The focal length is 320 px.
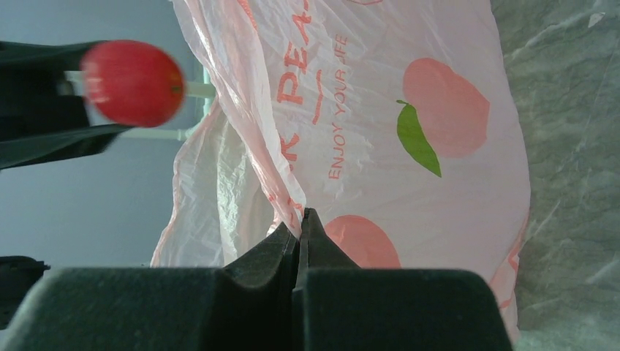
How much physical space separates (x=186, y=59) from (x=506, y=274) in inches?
38.51

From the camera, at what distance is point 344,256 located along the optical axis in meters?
0.085

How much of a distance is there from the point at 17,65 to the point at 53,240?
0.708m

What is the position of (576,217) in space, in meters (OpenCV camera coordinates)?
(0.184, 0.031, 0.221)

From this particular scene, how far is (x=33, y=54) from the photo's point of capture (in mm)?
255

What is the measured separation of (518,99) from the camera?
24.8 cm

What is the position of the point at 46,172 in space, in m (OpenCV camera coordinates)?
(-0.653, -0.003, 0.760)

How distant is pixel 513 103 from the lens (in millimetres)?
256

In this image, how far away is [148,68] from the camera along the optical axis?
0.254 metres

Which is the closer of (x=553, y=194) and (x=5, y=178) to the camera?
(x=553, y=194)

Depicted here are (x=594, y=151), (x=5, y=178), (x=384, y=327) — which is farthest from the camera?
(x=5, y=178)

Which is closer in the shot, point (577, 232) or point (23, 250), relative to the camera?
point (577, 232)

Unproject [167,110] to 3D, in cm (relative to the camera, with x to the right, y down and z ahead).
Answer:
(-12.8, -5.4, 27.2)

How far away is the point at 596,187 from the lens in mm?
212

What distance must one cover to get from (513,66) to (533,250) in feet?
0.476

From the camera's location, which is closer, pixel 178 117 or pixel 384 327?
pixel 384 327

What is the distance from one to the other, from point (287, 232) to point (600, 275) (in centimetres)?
23.1

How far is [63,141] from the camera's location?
0.902ft

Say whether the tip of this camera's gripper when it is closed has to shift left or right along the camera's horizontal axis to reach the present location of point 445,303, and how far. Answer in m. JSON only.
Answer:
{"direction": "right", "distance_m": 0.018}

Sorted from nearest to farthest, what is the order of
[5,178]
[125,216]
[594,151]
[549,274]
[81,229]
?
1. [594,151]
2. [549,274]
3. [5,178]
4. [81,229]
5. [125,216]

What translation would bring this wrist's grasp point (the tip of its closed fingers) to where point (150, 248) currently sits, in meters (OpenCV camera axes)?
(-0.473, 0.198, 0.763)

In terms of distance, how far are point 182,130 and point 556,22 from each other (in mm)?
883

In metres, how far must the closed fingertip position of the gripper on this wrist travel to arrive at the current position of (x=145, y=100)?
0.189

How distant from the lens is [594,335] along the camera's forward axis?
0.215 m

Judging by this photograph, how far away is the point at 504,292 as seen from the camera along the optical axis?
24.6 cm

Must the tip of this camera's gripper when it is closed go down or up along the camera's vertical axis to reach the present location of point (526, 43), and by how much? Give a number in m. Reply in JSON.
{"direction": "up", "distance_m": 0.119}

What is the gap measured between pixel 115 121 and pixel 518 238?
0.338 metres
